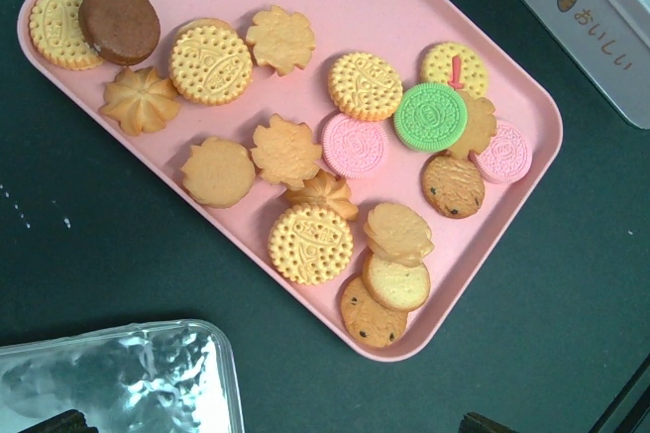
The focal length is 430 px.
Question: Estimate the camera's range to the pink tray. Round it.
Answer: The photo places the pink tray at a depth of 29cm.

Question: Could you tell me whether the pale pink cookie @ (x=355, y=141) would fit into a gap 2cm wide? (Y/N)
Answer: N.

Question: Find which of the dark brown cookie @ (x=119, y=19) and the white compartment box lies farther from the camera.
Answer: Between the dark brown cookie @ (x=119, y=19) and the white compartment box, the more distant from the lens is the white compartment box.

